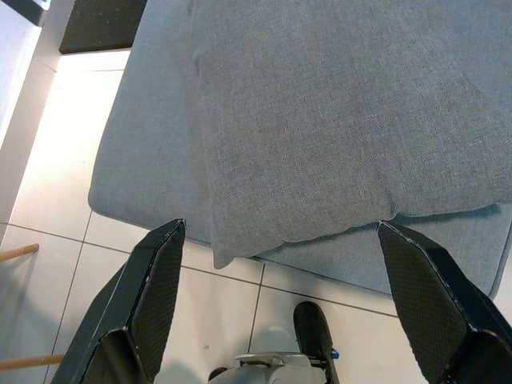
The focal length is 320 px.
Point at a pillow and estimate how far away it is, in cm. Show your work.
Position in the image: (346, 120)
Opposite edges: (203, 134), (491, 105)
Span in the image = sqrt((491 - 203)**2 + (134 - 105)**2) = 289 px
Physical span ~ 21.3 cm
Distance = focal length * physical span / span in the image = 320 * 21.3 / 289 = 23.6 cm
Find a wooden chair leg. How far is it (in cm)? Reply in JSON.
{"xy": [33, 248], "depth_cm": 103.4}
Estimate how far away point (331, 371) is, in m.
0.626
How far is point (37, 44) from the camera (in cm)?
114.8
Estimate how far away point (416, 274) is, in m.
0.089
